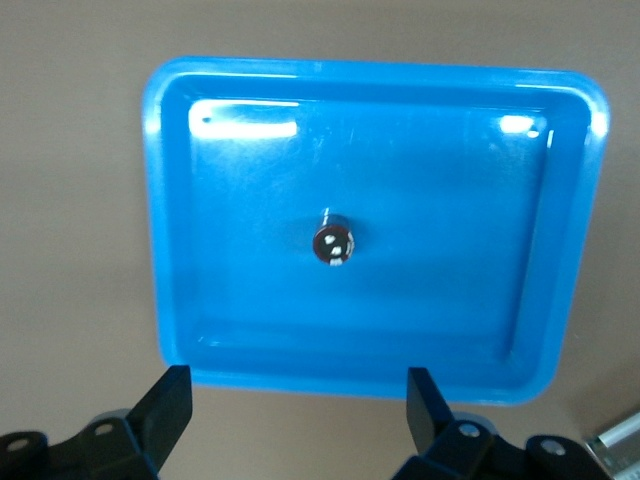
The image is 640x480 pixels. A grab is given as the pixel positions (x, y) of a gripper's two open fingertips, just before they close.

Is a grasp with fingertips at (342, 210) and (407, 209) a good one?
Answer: No

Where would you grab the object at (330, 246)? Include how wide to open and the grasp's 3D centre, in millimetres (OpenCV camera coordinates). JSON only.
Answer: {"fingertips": [[301, 236], [364, 237]], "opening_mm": 51, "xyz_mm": [8, -6, 311]}

